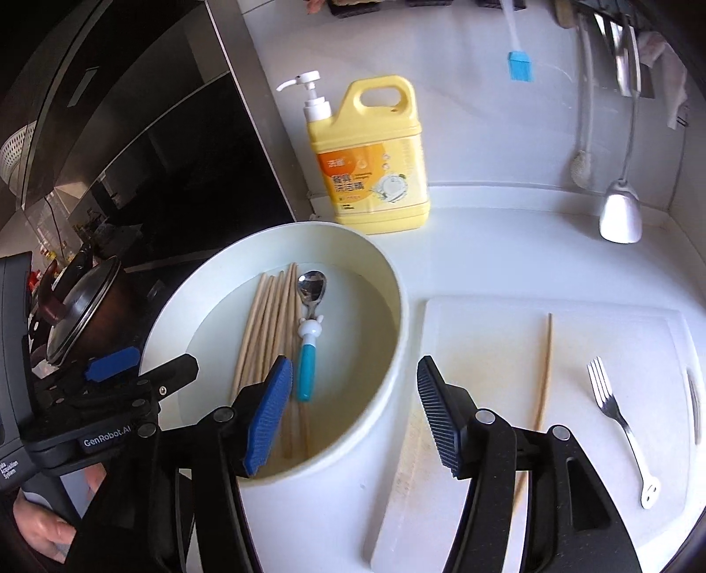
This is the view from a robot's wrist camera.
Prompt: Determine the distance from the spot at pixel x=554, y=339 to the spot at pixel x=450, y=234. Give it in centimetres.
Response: approx. 20.7cm

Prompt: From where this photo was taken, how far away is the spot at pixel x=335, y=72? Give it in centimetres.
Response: approx. 27.8cm

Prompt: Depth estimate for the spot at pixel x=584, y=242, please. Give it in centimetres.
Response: approx. 28.7cm

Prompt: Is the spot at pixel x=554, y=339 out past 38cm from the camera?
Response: no

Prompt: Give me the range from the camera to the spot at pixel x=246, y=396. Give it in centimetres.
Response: approx. 8.5cm

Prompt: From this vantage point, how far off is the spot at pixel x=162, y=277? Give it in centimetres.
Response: approx. 52.1cm

